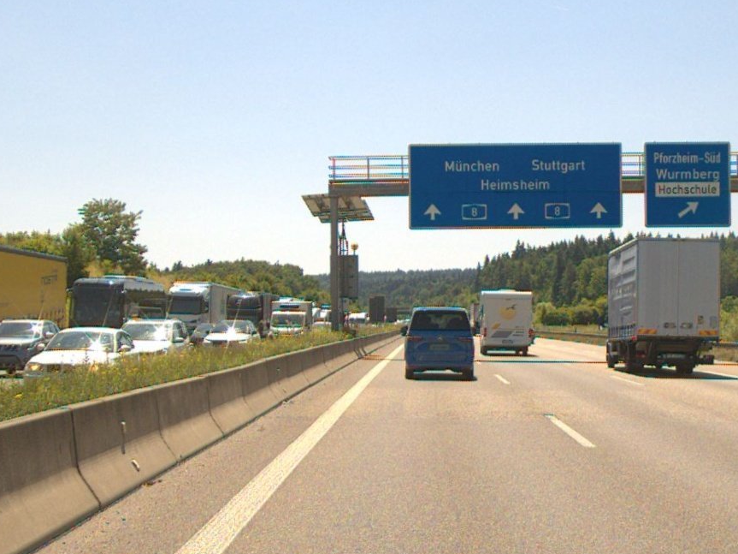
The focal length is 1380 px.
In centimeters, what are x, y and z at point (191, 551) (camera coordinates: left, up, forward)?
(116, -172, 912)

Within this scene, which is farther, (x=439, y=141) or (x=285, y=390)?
(x=439, y=141)

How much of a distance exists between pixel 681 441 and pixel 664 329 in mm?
23556

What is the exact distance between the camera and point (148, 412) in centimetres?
1399

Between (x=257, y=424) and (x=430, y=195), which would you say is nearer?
(x=257, y=424)

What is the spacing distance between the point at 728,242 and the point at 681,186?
776 inches

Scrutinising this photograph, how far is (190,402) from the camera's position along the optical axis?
1652 cm

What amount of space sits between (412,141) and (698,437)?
43.1 metres

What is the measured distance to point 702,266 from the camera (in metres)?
40.3

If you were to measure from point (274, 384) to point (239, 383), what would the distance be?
4372mm

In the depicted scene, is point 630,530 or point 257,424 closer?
point 630,530

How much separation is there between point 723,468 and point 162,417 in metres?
5.88

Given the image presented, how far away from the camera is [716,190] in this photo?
59.5 metres

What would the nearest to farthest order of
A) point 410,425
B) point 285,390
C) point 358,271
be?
point 410,425 < point 285,390 < point 358,271

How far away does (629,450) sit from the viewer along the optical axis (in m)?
15.8

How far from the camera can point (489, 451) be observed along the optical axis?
1579 centimetres

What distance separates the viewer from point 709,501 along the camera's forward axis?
11.4 metres

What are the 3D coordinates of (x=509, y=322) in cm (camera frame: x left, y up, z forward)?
(-661, -203, 6476)

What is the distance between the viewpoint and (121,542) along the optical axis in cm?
949

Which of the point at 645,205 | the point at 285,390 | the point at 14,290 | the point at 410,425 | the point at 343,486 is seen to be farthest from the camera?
the point at 645,205

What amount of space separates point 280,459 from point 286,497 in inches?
124

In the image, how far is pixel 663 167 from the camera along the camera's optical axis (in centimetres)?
5965

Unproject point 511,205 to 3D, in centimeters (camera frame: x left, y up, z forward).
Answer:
(-621, 299, 5983)
